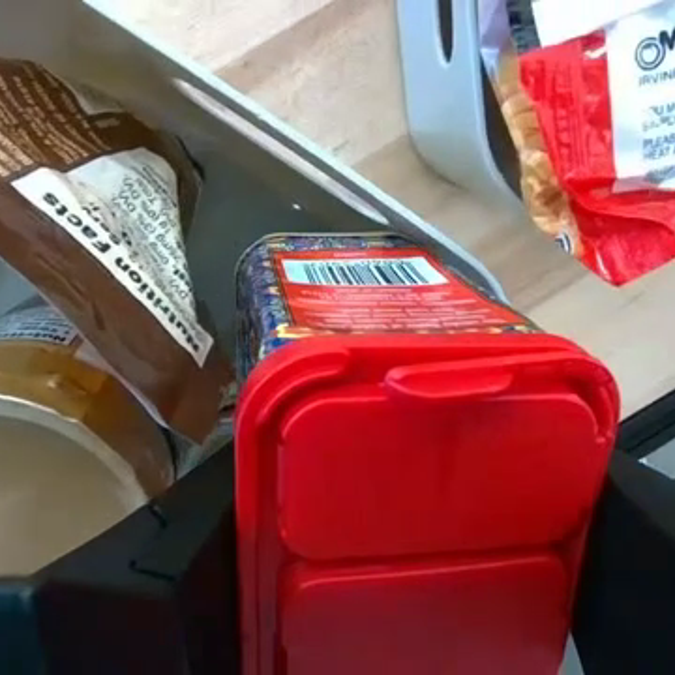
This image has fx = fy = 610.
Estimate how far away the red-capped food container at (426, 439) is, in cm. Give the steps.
Actual size ≈ 4.3 cm
Opposite edges: (237, 457), (606, 457)
Size in pixels = 606 - 237 = 369 px
Depth = focal length · actual size / size in pixels = 610 · 4.3 / 369 = 7.1 cm
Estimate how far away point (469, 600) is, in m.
0.075
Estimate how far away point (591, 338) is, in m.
0.232
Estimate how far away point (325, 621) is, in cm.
7.2
